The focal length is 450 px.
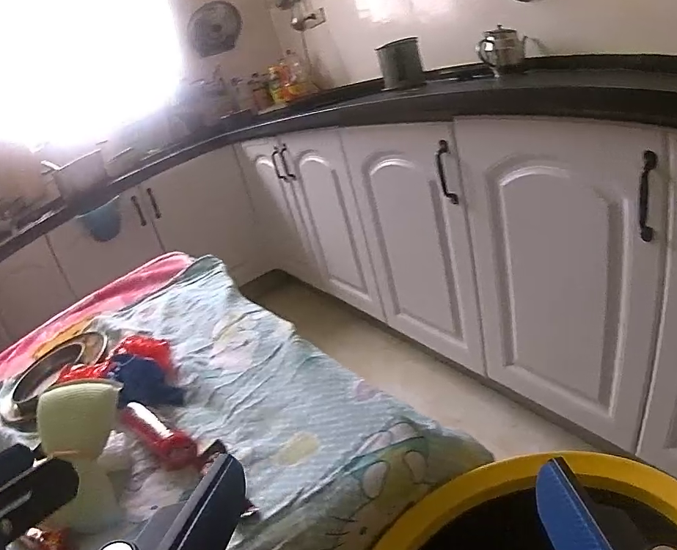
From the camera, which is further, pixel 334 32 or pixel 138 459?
pixel 334 32

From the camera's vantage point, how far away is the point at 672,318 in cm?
51.2

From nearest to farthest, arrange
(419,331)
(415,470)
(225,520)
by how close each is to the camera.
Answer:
(225,520), (415,470), (419,331)

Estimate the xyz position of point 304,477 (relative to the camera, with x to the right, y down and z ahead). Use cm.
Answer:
(-2.5, 13.7, 28.5)

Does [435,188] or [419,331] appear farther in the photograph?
[419,331]

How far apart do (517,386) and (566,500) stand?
0.90 metres

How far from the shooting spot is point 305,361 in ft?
1.32

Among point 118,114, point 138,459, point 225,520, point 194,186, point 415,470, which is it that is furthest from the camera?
point 118,114

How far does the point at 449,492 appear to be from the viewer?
0.29 metres

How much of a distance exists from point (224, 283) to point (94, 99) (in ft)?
6.08

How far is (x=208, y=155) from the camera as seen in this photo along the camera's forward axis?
5.718 ft

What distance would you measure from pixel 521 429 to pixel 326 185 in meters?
0.84

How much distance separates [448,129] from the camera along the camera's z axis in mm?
771

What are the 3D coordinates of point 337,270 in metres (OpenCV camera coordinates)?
(-0.005, -0.016, 1.463)

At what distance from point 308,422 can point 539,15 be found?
122.4 cm

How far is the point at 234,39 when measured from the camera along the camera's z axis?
2125 millimetres

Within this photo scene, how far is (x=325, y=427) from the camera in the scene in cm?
33.0

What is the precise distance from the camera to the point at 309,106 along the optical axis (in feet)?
4.44

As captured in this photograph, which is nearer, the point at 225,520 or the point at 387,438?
the point at 225,520

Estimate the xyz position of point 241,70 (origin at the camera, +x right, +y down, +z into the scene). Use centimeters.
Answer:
(-52.6, -109.0, 217.0)

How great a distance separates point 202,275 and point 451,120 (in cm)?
50.0

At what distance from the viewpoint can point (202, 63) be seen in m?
2.09

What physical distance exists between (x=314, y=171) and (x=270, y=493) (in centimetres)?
111.8
